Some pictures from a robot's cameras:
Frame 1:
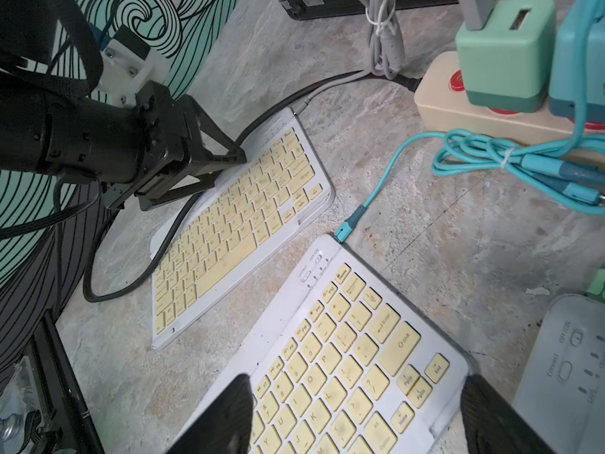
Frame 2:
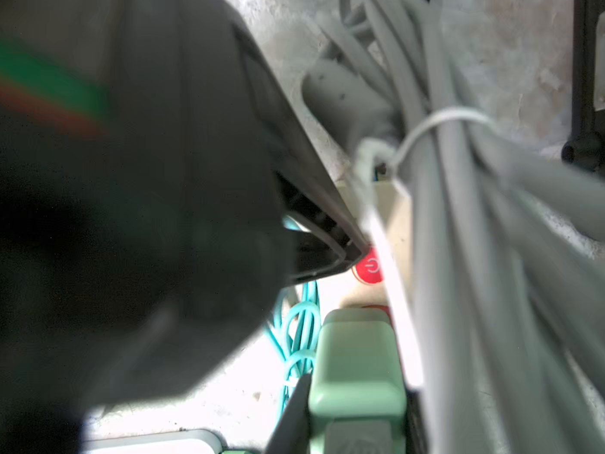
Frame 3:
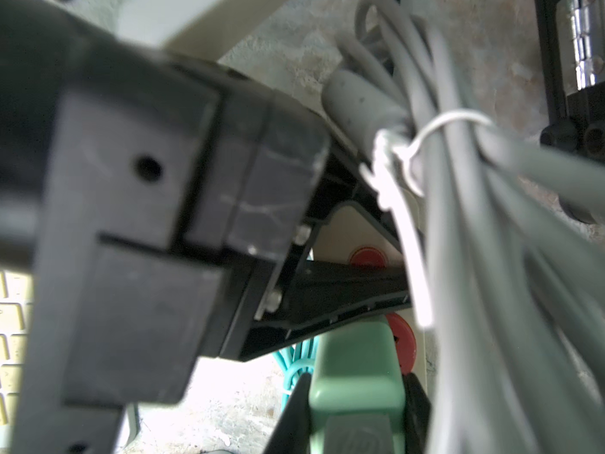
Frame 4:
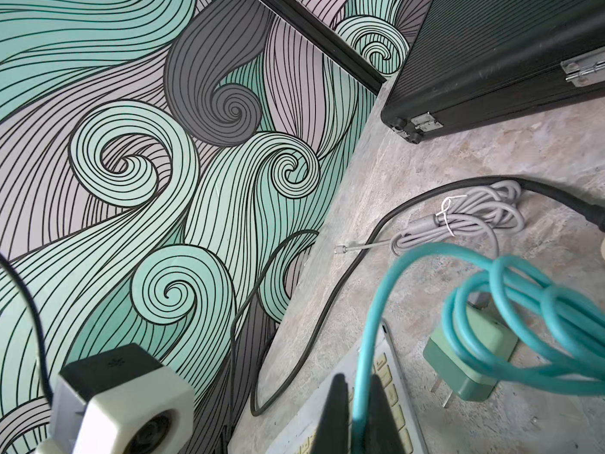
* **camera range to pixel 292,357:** 44.2 cm.
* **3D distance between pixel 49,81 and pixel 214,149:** 23.1 cm.
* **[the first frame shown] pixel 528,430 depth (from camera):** 6.1 cm.
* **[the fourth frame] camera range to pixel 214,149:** 56.5 cm.
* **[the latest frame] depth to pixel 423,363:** 22.3 cm.
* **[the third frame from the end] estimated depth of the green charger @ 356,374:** 7.8 cm.
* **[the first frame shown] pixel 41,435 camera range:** 37.5 cm.
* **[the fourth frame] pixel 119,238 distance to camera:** 52.9 cm.
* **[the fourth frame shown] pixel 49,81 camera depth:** 49.8 cm.
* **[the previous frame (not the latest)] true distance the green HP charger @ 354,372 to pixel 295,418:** 1.9 cm.
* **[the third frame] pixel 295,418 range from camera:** 7.1 cm.
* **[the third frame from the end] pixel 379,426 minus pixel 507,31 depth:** -5.0 cm.
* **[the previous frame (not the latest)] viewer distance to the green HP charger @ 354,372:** 7.9 cm.
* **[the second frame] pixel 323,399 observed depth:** 7.4 cm.
